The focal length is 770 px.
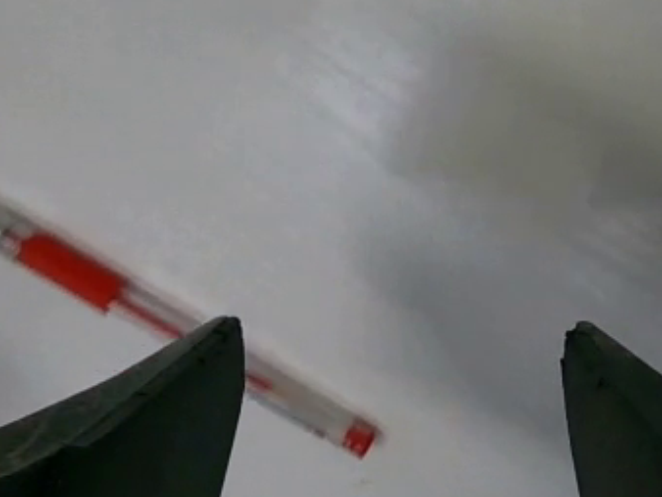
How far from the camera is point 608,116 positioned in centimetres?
15.2

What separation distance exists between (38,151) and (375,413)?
11.7cm

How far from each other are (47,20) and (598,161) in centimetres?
13.5

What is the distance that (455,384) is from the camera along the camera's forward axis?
0.663ft

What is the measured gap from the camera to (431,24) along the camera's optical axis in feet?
0.518

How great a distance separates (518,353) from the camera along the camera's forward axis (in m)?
0.189

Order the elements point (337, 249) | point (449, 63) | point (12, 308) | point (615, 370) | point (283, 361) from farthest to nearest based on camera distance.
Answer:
point (12, 308)
point (283, 361)
point (337, 249)
point (449, 63)
point (615, 370)

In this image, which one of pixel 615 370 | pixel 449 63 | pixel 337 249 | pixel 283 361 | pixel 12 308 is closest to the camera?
pixel 615 370

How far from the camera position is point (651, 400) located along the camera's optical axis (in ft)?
0.318

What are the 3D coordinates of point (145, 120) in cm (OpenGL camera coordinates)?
(-4.6, 3.2, -19.8)

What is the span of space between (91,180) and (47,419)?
0.411ft

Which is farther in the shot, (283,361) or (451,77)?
(283,361)

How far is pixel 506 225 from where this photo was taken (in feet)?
0.570

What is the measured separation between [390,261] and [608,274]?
0.173 feet

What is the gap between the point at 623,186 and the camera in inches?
6.23

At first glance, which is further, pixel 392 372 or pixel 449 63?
pixel 392 372

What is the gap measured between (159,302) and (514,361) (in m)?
0.103

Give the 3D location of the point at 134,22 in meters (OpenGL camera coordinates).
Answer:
(-0.046, 0.053, -0.186)

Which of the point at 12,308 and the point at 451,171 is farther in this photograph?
the point at 12,308

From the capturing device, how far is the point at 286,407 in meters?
0.226

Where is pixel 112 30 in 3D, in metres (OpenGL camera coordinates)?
(-0.051, 0.052, -0.189)

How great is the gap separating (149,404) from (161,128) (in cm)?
10.7

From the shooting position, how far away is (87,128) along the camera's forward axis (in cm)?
20.7
